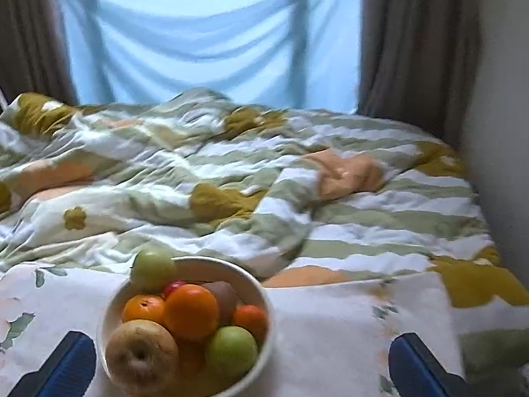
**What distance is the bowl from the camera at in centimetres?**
33.7 cm

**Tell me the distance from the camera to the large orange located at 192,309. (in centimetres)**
33.8 cm

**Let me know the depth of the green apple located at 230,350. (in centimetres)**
32.9 cm

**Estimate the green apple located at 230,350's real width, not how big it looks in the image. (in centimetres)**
4.9 cm

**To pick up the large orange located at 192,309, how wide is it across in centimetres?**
5.5 cm

